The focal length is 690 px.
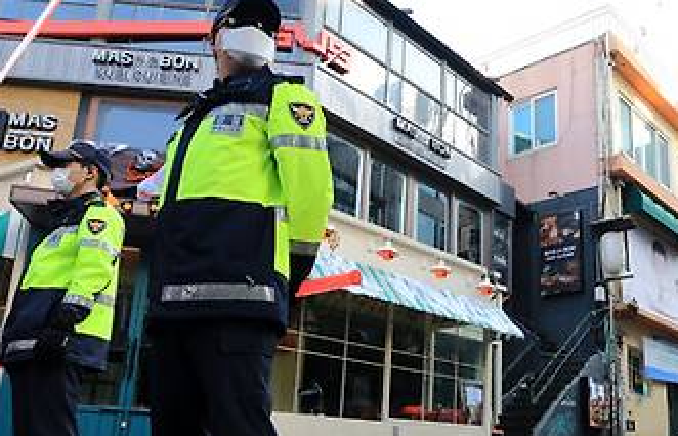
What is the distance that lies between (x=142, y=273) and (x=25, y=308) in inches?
249

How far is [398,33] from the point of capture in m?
14.7

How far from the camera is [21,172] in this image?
10.8 m

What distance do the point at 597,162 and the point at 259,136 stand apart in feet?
55.5

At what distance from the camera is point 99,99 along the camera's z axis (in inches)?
485

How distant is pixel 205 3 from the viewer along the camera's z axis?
43.3ft

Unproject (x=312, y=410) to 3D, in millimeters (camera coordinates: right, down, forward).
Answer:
(-389, 3003, 10761)

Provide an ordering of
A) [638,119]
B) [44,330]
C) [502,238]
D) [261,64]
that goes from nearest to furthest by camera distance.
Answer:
[261,64] → [44,330] → [502,238] → [638,119]

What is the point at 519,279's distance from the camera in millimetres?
18339

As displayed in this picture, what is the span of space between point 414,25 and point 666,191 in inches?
419

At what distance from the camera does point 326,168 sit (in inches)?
101

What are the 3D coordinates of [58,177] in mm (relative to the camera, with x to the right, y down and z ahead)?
(-1591, -223, 4333)

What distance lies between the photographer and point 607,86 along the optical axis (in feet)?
61.4

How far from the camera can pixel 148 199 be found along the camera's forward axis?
933cm

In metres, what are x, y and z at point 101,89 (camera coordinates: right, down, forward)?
(-3.79, -2.07, 12.23)

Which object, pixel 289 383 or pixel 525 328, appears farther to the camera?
pixel 525 328

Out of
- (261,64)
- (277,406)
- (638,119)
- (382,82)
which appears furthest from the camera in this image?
(638,119)

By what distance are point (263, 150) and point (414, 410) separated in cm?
1030

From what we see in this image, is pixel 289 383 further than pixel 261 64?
Yes

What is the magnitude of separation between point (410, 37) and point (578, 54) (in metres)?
6.97

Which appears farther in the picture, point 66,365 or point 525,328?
point 525,328

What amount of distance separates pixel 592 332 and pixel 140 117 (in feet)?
37.2

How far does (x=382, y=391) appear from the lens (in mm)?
11786
